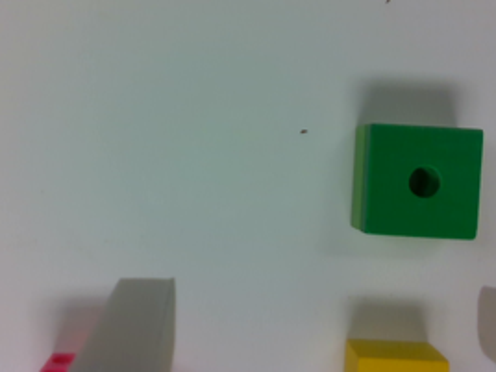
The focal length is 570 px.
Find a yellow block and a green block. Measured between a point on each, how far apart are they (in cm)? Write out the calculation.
Yellow block: pixel (395, 356), depth: about 31.1 cm
Green block: pixel (417, 180), depth: about 31.9 cm
Gap in the image plane: about 9.6 cm
Depth gap = 31.9 - 31.1 = 0.8 cm
Total distance = sqrt(gap in the image plane^2 + depth gap^2) = sqrt(9.6^2 + 0.8^2) = 9.6 cm
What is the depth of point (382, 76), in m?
0.331
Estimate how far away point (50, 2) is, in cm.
33.0
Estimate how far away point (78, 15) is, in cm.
33.0
